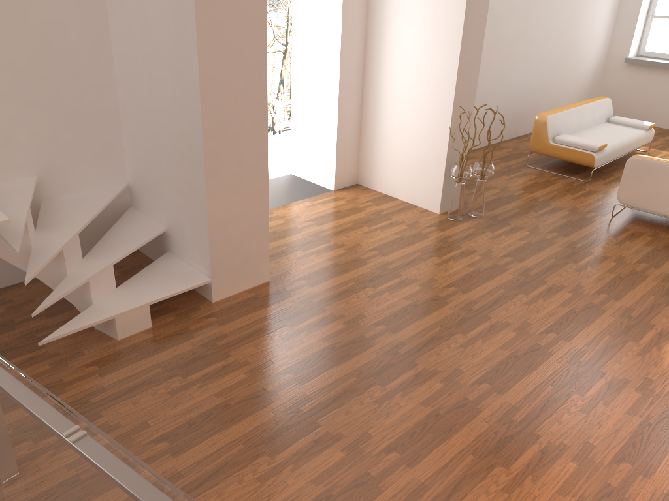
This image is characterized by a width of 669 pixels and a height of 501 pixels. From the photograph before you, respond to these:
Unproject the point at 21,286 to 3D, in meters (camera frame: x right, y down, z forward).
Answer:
(-2.23, 0.26, 4.13)

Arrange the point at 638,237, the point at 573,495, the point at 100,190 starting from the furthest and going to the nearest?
the point at 638,237
the point at 100,190
the point at 573,495

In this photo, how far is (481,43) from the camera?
5201mm

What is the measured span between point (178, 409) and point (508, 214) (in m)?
3.90

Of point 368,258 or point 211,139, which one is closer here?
point 211,139

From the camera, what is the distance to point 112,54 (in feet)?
13.4

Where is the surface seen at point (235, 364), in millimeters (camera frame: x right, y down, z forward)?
(-584, 677, 3420)

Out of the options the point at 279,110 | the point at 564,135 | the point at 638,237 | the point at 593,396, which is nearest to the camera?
the point at 593,396

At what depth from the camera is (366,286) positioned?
14.2ft

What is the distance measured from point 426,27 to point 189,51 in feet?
8.58

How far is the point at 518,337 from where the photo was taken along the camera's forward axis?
12.5ft

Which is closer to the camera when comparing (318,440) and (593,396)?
(318,440)

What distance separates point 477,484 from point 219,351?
5.49ft

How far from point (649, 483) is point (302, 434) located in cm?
167

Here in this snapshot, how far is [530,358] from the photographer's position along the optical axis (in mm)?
3596

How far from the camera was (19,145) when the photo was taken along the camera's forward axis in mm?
3864

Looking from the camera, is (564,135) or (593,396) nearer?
(593,396)

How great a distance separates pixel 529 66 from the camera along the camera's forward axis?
8.10 meters

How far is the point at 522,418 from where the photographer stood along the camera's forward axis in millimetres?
3105

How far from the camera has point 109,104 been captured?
4.19 metres

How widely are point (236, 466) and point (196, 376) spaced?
2.41ft

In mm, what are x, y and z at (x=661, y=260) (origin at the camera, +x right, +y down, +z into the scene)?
(2786, 86, 4936)

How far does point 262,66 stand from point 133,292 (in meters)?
1.67
